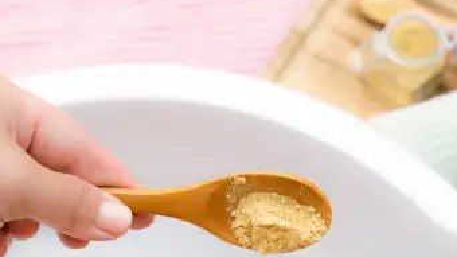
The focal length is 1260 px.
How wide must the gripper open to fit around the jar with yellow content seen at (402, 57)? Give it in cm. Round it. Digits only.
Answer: 5
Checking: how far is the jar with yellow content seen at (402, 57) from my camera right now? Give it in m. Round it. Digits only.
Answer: 0.92
